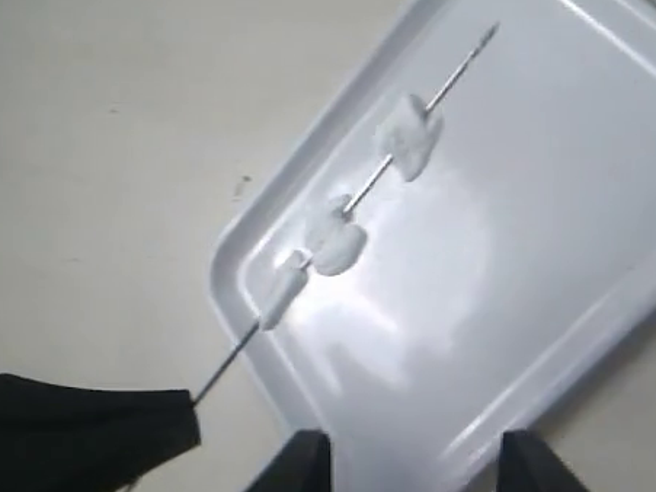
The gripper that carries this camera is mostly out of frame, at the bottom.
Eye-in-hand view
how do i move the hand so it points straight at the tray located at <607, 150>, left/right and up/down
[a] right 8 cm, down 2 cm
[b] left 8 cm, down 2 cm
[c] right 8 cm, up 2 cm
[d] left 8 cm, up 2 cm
c
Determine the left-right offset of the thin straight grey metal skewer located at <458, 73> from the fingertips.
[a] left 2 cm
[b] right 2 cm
b
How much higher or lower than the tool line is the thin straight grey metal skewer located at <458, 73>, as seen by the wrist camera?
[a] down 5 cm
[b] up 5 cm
b
